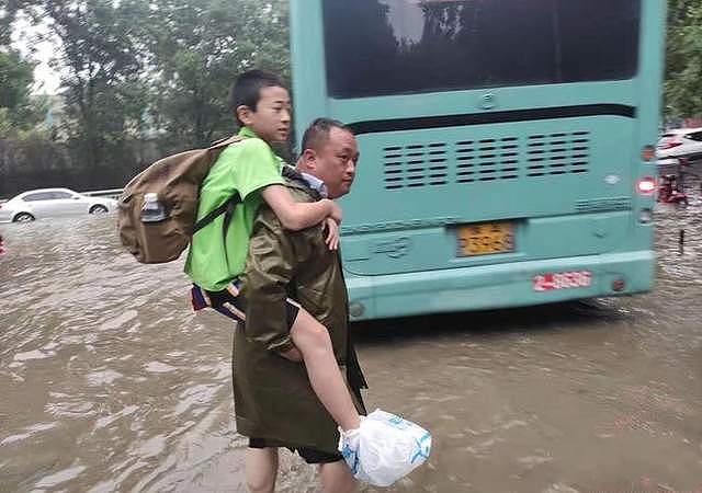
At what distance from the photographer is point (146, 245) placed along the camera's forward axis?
230 centimetres

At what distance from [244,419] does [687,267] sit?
726 centimetres

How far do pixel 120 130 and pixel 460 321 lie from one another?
3126 centimetres

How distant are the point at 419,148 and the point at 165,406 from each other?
2519 millimetres

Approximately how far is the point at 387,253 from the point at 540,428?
1.79 m

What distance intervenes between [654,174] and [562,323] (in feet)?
5.05

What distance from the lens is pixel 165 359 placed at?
5.93 metres

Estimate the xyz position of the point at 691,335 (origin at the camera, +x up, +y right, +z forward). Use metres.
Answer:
(-0.70, 2.68, 5.58)

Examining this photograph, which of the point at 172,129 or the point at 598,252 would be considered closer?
the point at 598,252

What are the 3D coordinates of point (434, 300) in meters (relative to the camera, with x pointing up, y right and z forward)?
(-0.41, 0.63, 5.36)

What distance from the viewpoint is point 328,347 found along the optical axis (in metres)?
2.26

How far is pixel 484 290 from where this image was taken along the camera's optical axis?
5.36 metres

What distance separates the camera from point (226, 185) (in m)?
2.29

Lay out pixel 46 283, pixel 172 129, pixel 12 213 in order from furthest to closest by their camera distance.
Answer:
pixel 172 129, pixel 12 213, pixel 46 283

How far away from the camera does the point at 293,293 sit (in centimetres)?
228

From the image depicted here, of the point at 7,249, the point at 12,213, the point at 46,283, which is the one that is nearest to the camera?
the point at 46,283

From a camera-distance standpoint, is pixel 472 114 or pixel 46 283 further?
pixel 46 283

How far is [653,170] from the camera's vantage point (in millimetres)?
5266

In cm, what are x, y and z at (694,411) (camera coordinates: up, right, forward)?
(-94, 197, 406)

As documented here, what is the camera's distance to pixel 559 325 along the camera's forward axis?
19.9 feet

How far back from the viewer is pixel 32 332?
23.5ft

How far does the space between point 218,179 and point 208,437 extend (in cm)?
232

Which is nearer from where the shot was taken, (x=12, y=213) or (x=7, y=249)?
(x=7, y=249)
